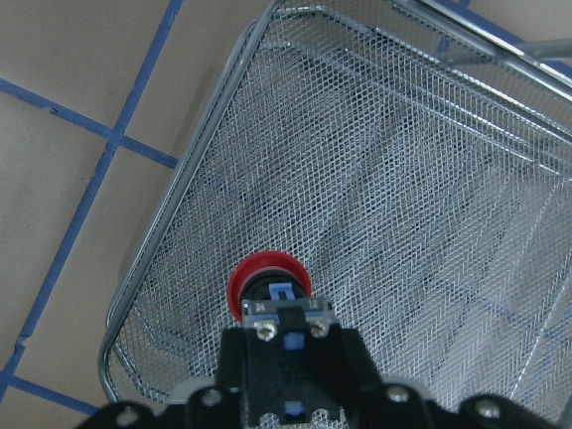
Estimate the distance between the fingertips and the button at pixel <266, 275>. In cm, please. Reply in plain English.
Straight-line range from the fingertips to the button at pixel <266, 275>: 4.8 centimetres.
